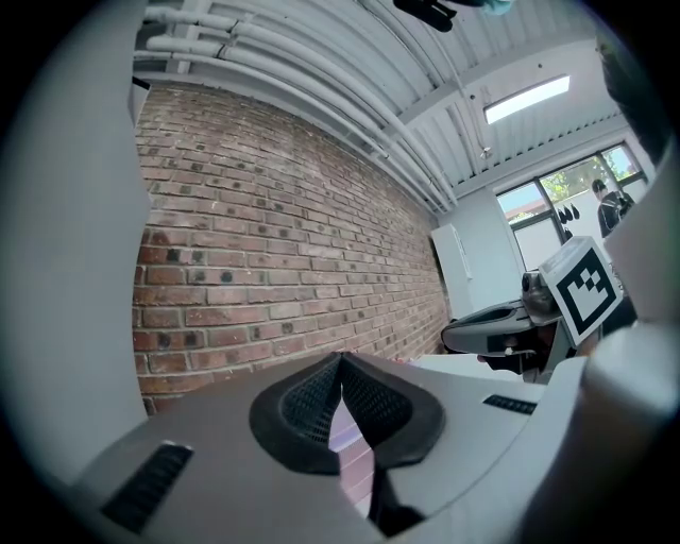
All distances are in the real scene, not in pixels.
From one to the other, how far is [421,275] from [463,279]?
64.0cm

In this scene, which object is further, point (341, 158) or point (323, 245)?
point (341, 158)

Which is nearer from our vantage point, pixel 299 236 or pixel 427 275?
pixel 299 236

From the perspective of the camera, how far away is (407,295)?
1.085 m

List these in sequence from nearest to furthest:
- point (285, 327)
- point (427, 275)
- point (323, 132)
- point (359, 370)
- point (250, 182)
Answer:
point (359, 370) → point (285, 327) → point (250, 182) → point (323, 132) → point (427, 275)

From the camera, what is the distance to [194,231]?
388 mm

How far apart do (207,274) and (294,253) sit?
1.022ft

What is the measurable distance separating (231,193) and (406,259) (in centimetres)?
120.7

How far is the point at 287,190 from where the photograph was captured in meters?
0.656

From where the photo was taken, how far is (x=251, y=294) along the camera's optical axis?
463mm

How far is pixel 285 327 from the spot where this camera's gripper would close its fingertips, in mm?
456

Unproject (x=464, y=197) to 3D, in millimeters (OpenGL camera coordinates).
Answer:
(2226, 1349, -2252)

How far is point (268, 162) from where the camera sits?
62.5 centimetres

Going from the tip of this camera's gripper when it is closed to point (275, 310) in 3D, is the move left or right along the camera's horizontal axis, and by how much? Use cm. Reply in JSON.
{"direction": "left", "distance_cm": 21.7}

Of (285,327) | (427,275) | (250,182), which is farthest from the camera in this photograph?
(427,275)

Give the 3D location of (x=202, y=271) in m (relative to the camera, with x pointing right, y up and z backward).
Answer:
(-0.398, 0.005, -0.384)

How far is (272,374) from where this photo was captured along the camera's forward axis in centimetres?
7.5

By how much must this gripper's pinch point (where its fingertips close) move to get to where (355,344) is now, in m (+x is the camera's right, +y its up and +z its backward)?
(0.064, -0.266, -0.564)

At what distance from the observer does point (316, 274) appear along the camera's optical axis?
25.34 inches

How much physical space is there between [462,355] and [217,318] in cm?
129.1

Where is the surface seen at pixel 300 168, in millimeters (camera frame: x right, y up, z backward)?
(-205, 554, -747)

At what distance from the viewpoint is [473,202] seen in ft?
7.049

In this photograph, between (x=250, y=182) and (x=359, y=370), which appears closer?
(x=359, y=370)

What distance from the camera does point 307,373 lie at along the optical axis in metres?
0.077

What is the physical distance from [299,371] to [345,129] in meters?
1.745

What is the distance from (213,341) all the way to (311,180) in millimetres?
831

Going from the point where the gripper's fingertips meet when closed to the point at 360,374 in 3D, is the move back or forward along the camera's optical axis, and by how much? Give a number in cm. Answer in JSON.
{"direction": "back", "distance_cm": 2.8}
